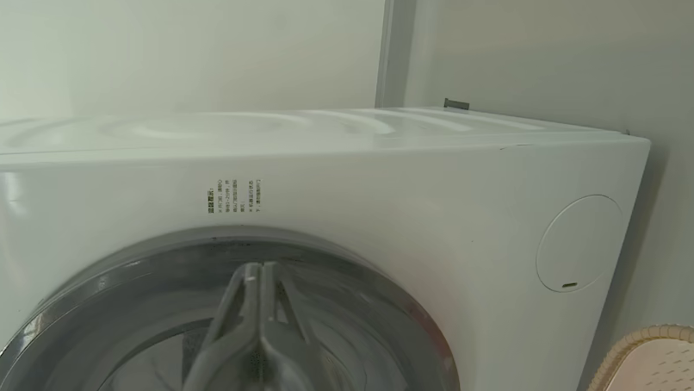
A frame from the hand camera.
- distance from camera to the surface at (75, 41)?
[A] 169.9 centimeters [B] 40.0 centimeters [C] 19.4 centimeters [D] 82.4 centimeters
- D
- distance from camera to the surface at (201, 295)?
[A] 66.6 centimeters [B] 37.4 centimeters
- B
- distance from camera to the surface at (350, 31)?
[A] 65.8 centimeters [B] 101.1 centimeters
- B
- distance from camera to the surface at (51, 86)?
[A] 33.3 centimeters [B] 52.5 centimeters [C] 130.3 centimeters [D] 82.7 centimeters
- D
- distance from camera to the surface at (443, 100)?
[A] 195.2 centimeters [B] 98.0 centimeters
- B
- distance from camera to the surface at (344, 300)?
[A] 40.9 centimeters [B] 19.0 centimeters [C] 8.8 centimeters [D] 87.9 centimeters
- A
